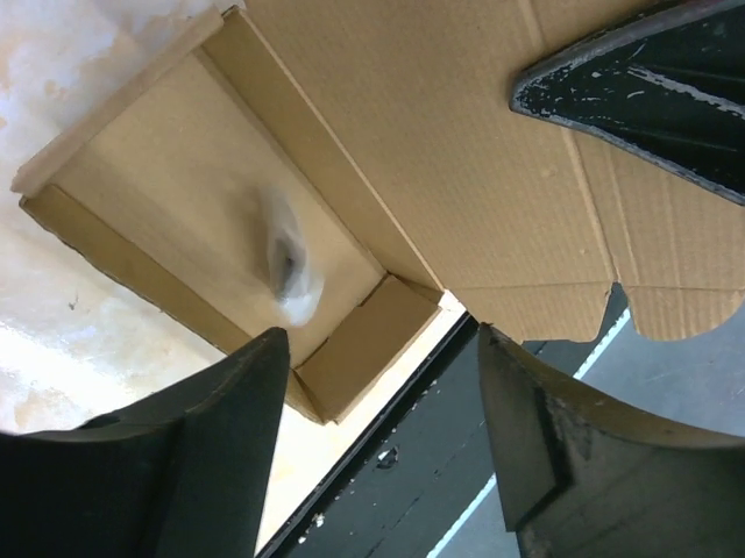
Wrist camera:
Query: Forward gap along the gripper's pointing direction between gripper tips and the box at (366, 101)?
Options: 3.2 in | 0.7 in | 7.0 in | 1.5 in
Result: 3.2 in
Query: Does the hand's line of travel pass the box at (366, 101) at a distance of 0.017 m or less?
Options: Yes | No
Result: No
